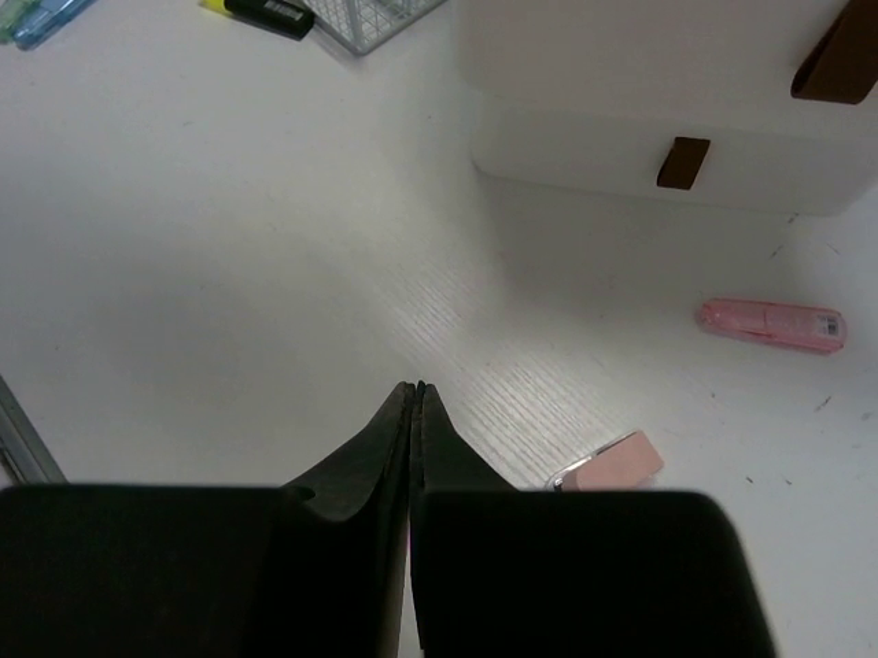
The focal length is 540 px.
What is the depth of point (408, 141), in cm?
40.0
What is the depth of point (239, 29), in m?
0.447
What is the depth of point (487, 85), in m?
0.221
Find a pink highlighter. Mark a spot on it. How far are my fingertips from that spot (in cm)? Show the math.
Where the fingertips would meet: at (416, 396), depth ~ 14.9 cm
Pink highlighter: at (803, 328), depth ~ 32.6 cm
Ahead = object depth - fingertip depth = 32.6 - 14.9 = 17.7 cm
Right of the fingertips ~ 22.9 cm
Down from the fingertips ~ -2.2 cm
Distance = sqrt(ahead**2 + right**2 + down**2) = sqrt(17.7**2 + 22.9**2 + (-2.2)**2) = 29.0 cm
